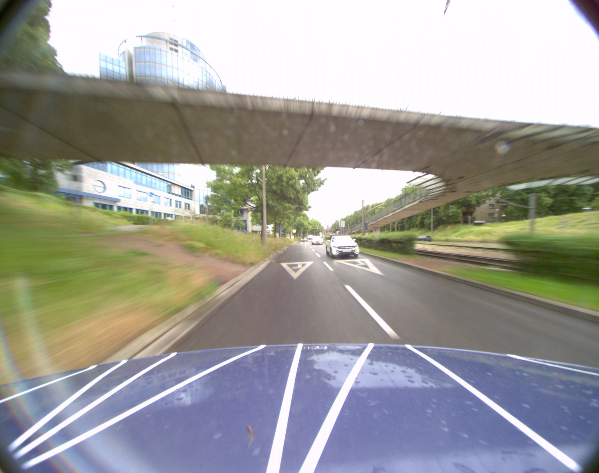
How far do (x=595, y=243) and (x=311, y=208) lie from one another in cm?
1548

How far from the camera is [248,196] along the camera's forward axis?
1955 cm

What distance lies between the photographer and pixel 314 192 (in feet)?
65.8

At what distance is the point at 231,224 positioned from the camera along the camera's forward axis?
107ft

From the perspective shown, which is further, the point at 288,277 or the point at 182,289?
the point at 288,277

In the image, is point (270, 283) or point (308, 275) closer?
point (270, 283)

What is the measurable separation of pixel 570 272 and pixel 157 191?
182ft

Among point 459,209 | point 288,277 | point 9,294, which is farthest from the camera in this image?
point 459,209

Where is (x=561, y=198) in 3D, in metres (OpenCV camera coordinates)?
(58.21, -8.95, 46.93)

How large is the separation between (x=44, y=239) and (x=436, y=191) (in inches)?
805

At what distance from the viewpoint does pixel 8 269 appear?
140 inches

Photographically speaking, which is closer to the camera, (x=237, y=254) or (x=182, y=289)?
(x=182, y=289)

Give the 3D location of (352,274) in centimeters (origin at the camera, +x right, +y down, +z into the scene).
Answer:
(205, 143, 832)

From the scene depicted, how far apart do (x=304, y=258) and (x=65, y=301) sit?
479 inches

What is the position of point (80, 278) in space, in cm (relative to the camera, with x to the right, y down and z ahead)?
(-405, 73, 387)

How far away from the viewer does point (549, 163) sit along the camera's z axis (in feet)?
37.8

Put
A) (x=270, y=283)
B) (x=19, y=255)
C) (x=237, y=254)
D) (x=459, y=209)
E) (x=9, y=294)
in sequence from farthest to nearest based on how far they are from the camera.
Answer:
(x=459, y=209)
(x=237, y=254)
(x=270, y=283)
(x=19, y=255)
(x=9, y=294)

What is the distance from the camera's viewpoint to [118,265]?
460 centimetres

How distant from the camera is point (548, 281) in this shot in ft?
18.4

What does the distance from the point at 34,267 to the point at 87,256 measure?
0.72 meters

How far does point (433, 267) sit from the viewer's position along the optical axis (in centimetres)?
894

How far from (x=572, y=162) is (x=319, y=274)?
1542 centimetres

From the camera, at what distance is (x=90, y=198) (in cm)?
3146
